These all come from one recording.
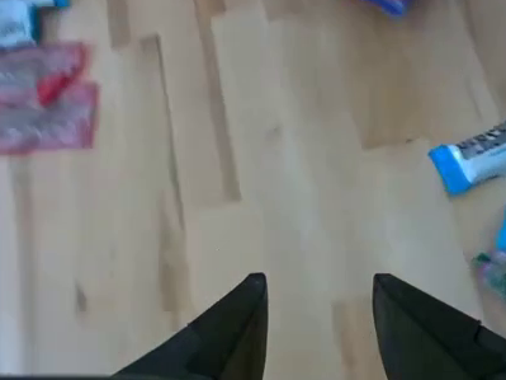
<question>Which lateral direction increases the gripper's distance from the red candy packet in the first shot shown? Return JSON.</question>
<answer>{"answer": "right"}</answer>
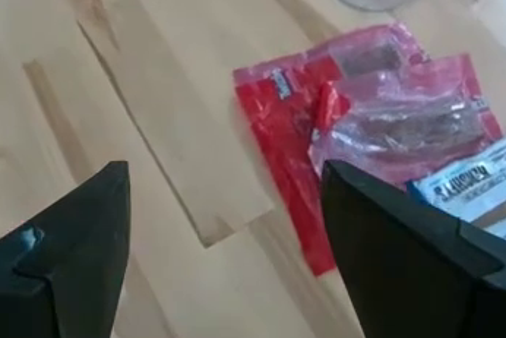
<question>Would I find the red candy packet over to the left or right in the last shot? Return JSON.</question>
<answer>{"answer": "right"}</answer>
